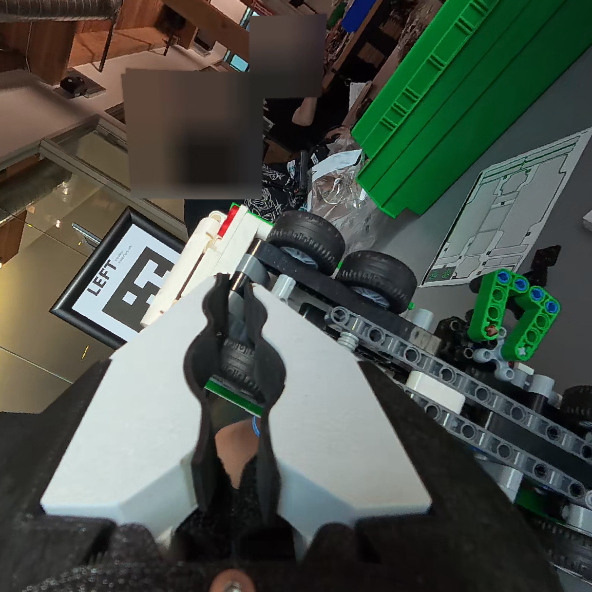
From where the picture was taken, the spot at pixel (67, 218) is about 261.2 cm away.
From the viewpoint of this photo, the spot at pixel (550, 243) is 33.4 cm away.
From the lens, the spot at pixel (510, 410) is about 15.9 cm away.
The distance from the camera to the spot at pixel (281, 475) comes out to 6.7 cm.
The estimated distance from the spot at pixel (281, 475) to the spot at pixel (541, 432) is 13.2 cm.
The depth at the spot at pixel (49, 244) is 235.9 cm.
The range from the camera to the spot at pixel (556, 311) is 17.5 cm.
